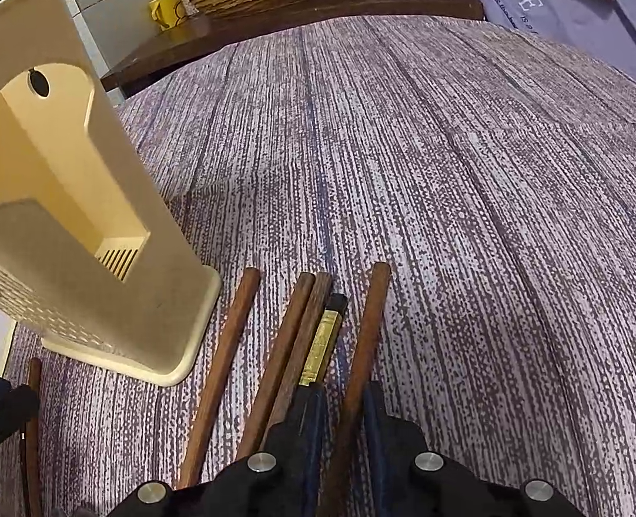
further back: the spot at pixel (69, 239) or the spot at pixel (508, 110)	The spot at pixel (508, 110)
the spot at pixel (65, 433) depth value	141 mm
camera-to-spot at pixel (34, 240) distance	78 mm
camera-to-spot at pixel (544, 276) distance	135 mm
viewer distance to the spot at pixel (356, 480)	107 mm
